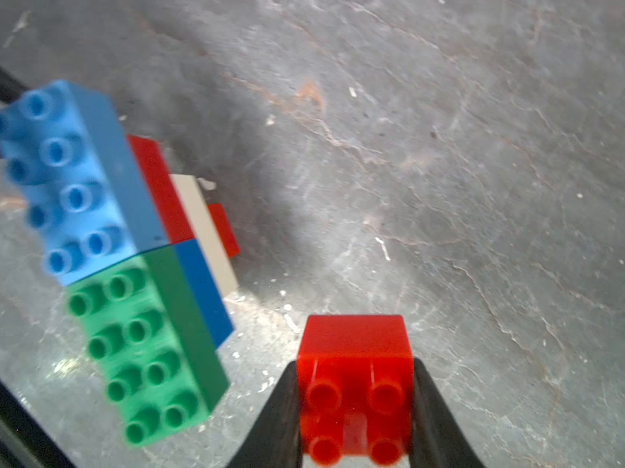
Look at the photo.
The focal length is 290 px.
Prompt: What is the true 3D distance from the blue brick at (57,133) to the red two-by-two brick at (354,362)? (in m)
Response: About 0.125 meters.

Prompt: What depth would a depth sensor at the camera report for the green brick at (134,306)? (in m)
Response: About 0.105 meters.

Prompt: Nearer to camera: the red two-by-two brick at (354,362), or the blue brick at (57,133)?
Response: The red two-by-two brick.

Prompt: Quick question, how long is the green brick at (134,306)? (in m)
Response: About 0.061 meters.

